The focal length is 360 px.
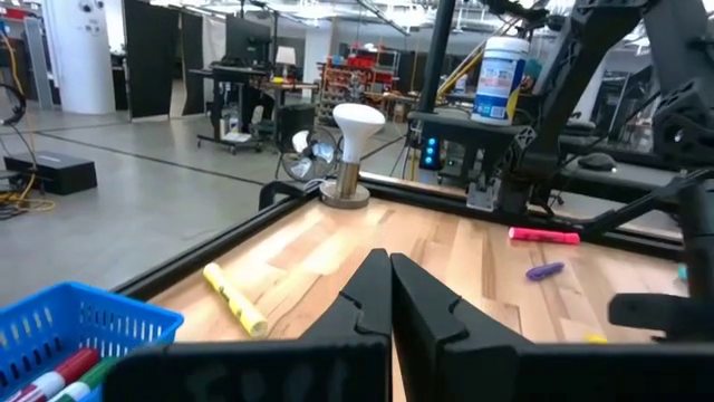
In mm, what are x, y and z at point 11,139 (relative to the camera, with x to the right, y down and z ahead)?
(-3129, -585, 3212)

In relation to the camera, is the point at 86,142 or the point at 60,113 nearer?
the point at 86,142

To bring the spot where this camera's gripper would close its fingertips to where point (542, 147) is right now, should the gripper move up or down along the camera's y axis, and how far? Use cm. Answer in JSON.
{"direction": "up", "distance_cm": 11.3}

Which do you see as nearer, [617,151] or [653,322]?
[653,322]

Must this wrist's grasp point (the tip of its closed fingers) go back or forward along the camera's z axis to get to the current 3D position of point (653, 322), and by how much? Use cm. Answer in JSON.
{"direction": "forward", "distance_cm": 16.6}

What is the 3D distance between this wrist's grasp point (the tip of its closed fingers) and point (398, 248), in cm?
43.1

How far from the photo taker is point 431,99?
3.548 ft

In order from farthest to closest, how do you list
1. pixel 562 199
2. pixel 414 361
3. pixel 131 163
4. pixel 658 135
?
pixel 131 163 > pixel 562 199 > pixel 658 135 > pixel 414 361

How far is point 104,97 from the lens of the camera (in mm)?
4675

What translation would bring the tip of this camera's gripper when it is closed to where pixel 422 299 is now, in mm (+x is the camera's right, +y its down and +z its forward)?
(3, 1, -35)

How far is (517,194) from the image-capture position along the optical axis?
2.179 feet

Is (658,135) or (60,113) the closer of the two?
(658,135)

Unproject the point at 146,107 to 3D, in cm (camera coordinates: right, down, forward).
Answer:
(-266.7, -120.4, 447.5)

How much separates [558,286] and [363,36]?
15.915 ft

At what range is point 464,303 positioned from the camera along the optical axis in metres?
0.07

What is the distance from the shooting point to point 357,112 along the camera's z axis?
2.059 ft

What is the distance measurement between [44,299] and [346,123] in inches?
18.30

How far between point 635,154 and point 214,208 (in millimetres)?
2419

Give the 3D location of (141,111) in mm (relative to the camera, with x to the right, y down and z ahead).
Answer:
(-2736, -1162, 4472)

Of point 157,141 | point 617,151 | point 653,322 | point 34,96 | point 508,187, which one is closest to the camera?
point 653,322

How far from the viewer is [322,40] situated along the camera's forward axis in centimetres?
471.1

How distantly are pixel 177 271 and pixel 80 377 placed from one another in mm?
150

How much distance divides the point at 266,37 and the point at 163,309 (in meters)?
4.47

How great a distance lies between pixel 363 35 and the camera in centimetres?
472.9

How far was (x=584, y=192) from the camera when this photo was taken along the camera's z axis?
3.092 feet

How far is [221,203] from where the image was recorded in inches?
106.20

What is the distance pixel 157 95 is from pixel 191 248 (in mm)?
4870
